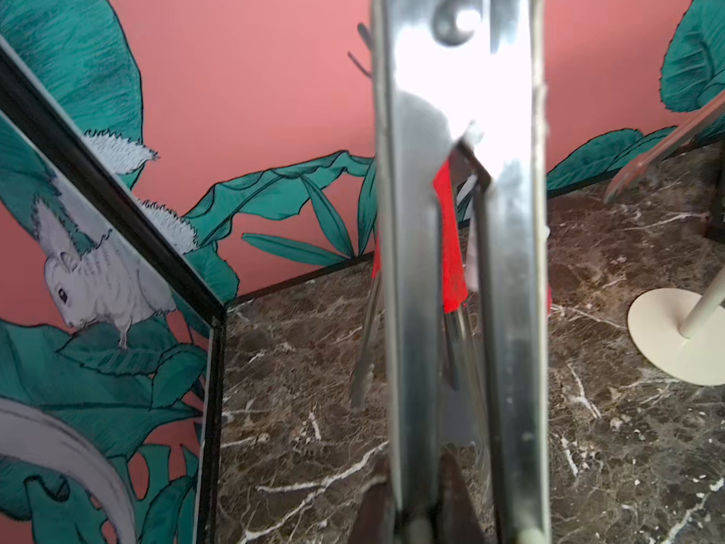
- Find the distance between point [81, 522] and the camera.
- Approx. 0.366 meters.
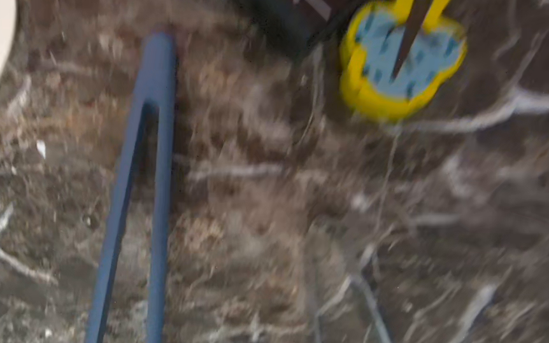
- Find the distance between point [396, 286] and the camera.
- Approx. 0.228 meters.
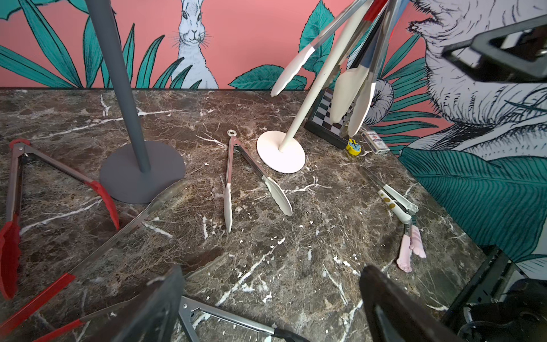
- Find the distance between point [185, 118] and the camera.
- Approx. 0.484 meters.
